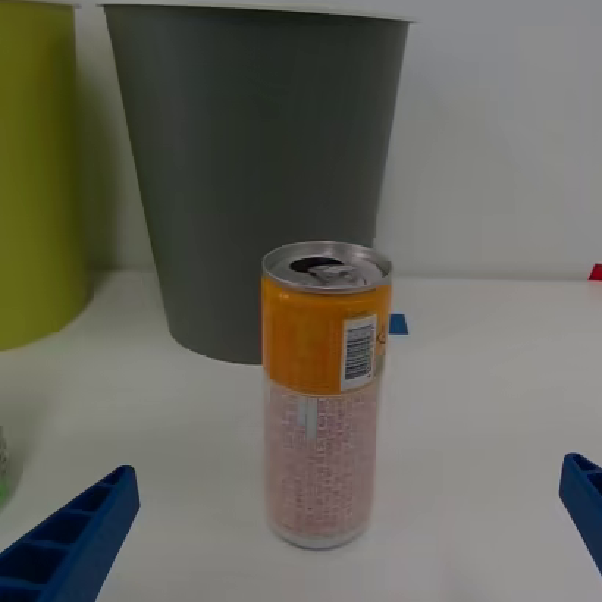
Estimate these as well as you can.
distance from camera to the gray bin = 33.2 cm
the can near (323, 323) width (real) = 4.6 cm
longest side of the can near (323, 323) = 13.8 cm
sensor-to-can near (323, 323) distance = 21.1 cm
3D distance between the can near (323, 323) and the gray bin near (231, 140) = 17.0 cm
